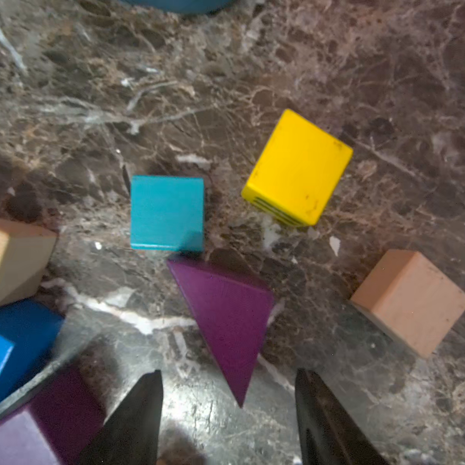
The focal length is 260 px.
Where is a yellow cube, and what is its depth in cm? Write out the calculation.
Position in the image: (304, 159)
Opposite edges: (262, 153), (333, 190)
Size in the image = sqrt((333 - 262)^2 + (190 - 153)^2) = 80 px
Physical size ≈ 2.8 cm
Distance from the camera = focal length * physical size / size in the image = 260 * 2.8 / 80 = 9.1 cm
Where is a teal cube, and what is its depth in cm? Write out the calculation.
Position in the image: (167, 200)
Opposite edges: (131, 212), (203, 214)
Size in the image = sqrt((203 - 131)^2 + (214 - 212)^2) = 72 px
Physical size ≈ 3.0 cm
Distance from the camera = focal length * physical size / size in the image = 260 * 3.0 / 72 = 10.8 cm
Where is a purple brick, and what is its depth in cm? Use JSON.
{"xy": [45, 431], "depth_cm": 9.3}
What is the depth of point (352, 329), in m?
0.123
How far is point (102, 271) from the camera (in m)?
0.121
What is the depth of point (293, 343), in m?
0.122
